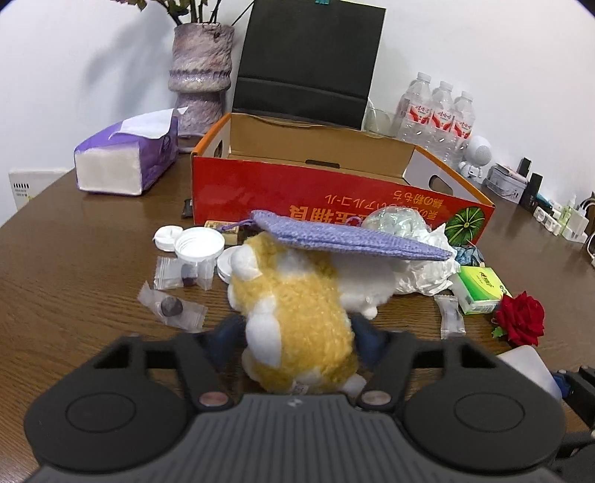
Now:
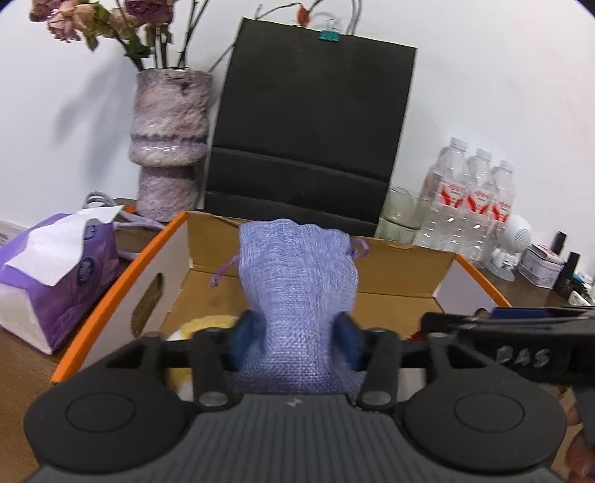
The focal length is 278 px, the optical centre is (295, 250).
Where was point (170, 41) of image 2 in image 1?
[205, 3]
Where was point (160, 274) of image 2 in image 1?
[221, 142]
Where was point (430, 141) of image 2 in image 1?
[401, 75]
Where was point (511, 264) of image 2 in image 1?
[476, 175]
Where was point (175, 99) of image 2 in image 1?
[210, 44]
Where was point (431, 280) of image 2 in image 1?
[399, 164]
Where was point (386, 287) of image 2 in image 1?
[367, 166]
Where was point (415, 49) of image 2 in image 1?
[384, 9]
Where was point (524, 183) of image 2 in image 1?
[485, 112]
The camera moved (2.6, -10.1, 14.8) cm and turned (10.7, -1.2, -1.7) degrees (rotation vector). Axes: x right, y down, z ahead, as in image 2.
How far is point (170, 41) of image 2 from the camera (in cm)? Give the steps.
In image 1: (205, 3)
Lens distortion: too large to triangulate
Depth by eye ≈ 26.7 cm
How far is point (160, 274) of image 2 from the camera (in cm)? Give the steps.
In image 1: (221, 142)
Lens distortion: too large to triangulate
Depth by eye ≈ 21.6 cm
